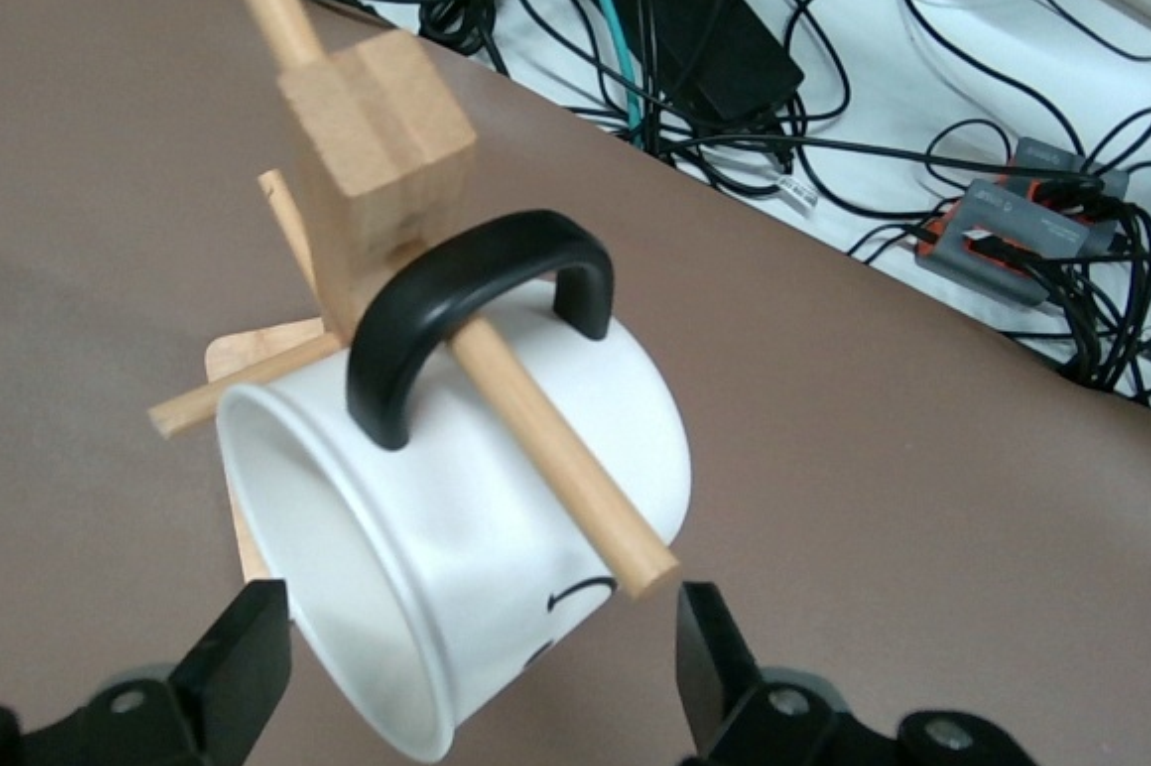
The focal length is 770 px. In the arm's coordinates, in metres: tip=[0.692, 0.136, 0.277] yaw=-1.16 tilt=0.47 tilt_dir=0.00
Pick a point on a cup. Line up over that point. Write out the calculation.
Cup: pixel (485, 512)
Going straight down, the gripper lands at: (481, 632)
Offset right in the image ~ -0.002 m
Offset up in the image ~ 0.023 m
Image right, in the arm's axes = (cos(yaw), sin(yaw)) = (cos(-1.16), sin(-1.16)) = (0.399, -0.917)
Image up, in the arm's axes = (-sin(yaw), cos(yaw)) = (0.917, 0.399)
Move = offset right * image right + offset up * image up = -0.002 * (0.399, -0.917) + 0.023 * (0.917, 0.399) = (0.020, 0.011) m
New position = tip + move = (0.692, 0.136) + (0.020, 0.011) = (0.712, 0.147) m
Distance to move = sqrt(0.020**2 + 0.011**2) = 0.023 m
Lined up before the move (within 0.02 m)? 0.023 >= 0.02, so no
